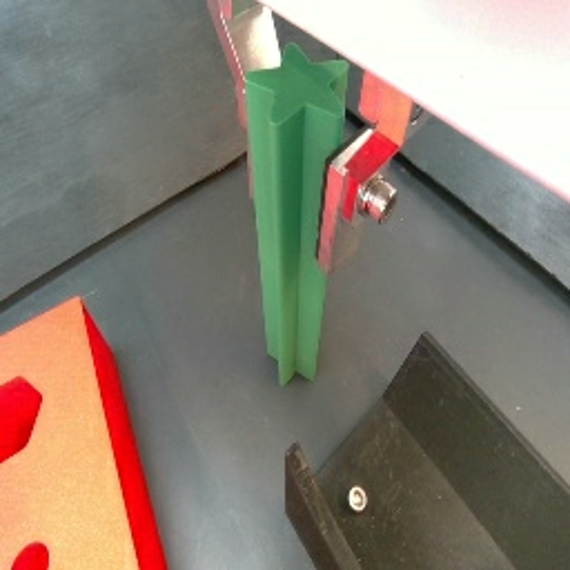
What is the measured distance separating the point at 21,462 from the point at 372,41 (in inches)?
7.48

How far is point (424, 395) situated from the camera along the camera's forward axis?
19.9 centimetres

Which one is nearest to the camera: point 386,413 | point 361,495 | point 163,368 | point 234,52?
point 234,52

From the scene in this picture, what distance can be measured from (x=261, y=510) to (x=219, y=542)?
0.083ft

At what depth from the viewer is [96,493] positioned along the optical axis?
151mm

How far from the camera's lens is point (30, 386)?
0.592 feet

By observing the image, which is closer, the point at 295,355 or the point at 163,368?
the point at 295,355

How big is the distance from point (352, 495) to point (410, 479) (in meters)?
0.035

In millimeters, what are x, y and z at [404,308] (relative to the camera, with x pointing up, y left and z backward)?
(-11, -91, -253)

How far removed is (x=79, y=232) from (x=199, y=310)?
11.0cm

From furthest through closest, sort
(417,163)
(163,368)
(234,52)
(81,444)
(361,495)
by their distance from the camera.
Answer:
1. (417,163)
2. (163,368)
3. (361,495)
4. (81,444)
5. (234,52)

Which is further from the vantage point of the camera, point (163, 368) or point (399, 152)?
point (399, 152)

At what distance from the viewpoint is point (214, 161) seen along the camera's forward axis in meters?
0.315

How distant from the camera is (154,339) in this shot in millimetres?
245

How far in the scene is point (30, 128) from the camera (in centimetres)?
25.4

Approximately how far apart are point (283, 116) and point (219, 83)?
22.9 centimetres

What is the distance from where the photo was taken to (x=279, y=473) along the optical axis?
202mm

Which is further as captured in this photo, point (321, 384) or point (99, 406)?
point (321, 384)

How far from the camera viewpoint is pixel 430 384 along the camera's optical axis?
19.6cm

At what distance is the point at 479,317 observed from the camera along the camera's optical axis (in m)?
0.248

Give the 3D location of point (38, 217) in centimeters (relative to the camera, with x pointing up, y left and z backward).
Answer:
(4.0, 18.0, -26.0)

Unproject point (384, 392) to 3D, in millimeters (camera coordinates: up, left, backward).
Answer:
(-49, -65, -214)

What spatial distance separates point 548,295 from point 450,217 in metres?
0.083
